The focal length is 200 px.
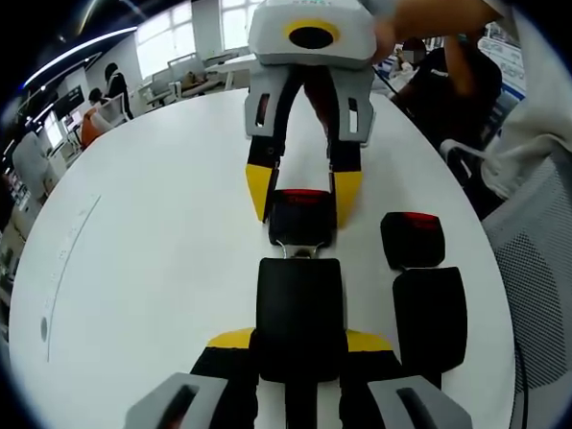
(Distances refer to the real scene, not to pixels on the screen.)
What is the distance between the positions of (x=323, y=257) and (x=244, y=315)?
0.075m

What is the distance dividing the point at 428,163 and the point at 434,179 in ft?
0.133

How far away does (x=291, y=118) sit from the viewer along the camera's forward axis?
0.327 metres

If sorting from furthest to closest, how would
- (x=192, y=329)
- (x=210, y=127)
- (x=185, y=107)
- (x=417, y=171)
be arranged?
1. (x=185, y=107)
2. (x=210, y=127)
3. (x=417, y=171)
4. (x=192, y=329)

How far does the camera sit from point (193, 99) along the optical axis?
0.512 meters

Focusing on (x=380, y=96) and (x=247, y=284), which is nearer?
(x=247, y=284)

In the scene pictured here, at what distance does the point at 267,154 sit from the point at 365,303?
13.3cm

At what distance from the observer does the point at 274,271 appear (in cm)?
11.0

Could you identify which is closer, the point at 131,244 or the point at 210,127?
the point at 131,244

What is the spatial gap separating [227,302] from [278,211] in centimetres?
7.8

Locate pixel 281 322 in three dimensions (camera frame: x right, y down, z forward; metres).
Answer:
(-0.003, 0.054, 0.092)

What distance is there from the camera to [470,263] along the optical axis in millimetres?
137

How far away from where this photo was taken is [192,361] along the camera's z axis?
104 mm

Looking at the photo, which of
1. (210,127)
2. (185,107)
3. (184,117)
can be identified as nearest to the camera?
(210,127)

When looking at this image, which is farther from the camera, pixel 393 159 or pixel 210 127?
pixel 210 127

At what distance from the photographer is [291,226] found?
0.489 feet

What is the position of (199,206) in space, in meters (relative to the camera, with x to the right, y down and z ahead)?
(-0.090, -0.009, 0.198)

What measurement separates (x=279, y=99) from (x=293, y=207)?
0.088 m

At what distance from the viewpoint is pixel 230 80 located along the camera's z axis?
1450 mm

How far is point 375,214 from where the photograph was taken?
0.181 meters

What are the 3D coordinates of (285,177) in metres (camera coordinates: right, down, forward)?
(-0.001, -0.041, 0.220)

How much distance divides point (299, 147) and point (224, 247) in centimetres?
16.6

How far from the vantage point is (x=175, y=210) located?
0.198 m
